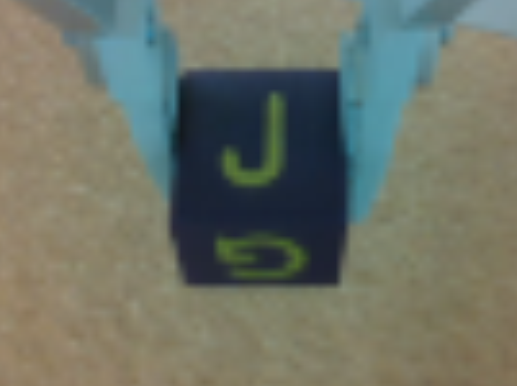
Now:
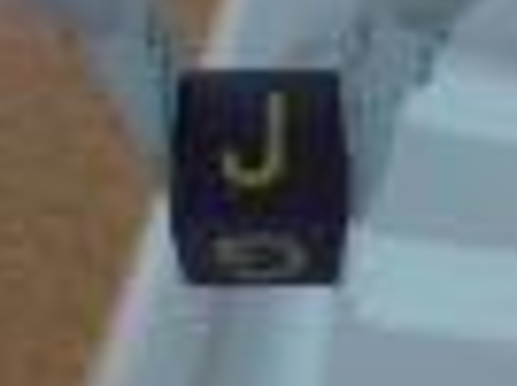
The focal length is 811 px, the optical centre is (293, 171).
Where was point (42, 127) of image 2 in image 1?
[505, 326]
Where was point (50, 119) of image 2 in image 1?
[510, 316]
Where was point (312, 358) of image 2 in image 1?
out of view
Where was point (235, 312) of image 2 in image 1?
out of view
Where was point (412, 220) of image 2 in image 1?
out of view
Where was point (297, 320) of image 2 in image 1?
out of view
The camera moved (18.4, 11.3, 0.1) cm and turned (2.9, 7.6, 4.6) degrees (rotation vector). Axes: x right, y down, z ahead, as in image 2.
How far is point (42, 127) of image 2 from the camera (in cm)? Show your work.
Same point in image 1: (505, 326)
Lens distortion: small
Corrected for the turn = (505, 326) rotated by (-2.9, -7.6, -4.6) degrees = (408, 351)
Shift in x = 408 - 42 = 366 px
Pixels from centre = 408 - 293 = 115 px
Depth = (focal length * move right - pixels from centre * move ahead) / shift = (811 * 18.4 - 115 * 0.1) / 366 = (14922.4 - 11.5) / 366 = 14910.9 / 366 = 40.7 cm
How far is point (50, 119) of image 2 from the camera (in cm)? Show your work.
Same point in image 1: (510, 316)
Lens distortion: small
Corrected for the turn = (510, 316) rotated by (-2.9, -7.6, -4.6) degrees = (412, 341)
Shift in x = 412 - 50 = 362 px
Pixels from centre = 412 - 293 = 119 px
Depth = (focal length * move right - pixels from centre * move ahead) / shift = (811 * 18.4 - 119 * 0.1) / 362 = (14922.4 - 11.9) / 362 = 14910.5 / 362 = 41.2 cm
